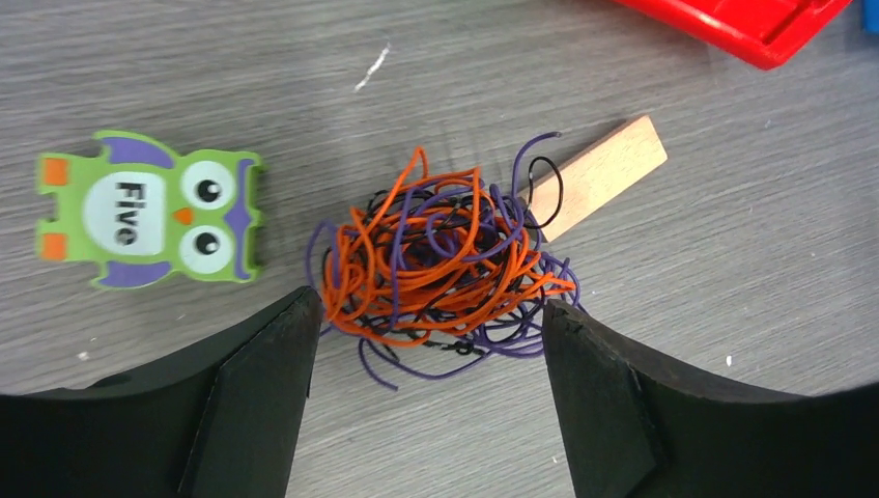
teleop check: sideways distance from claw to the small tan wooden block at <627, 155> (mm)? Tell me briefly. Close to 90 mm to the right.
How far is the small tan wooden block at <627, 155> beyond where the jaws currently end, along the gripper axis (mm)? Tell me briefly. Approximately 84 mm.
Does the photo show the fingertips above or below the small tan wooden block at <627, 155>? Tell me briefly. The fingertips appear below the small tan wooden block at <627, 155> in the photo.
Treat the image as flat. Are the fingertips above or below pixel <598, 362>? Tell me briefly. The fingertips appear above pixel <598, 362> in the image.
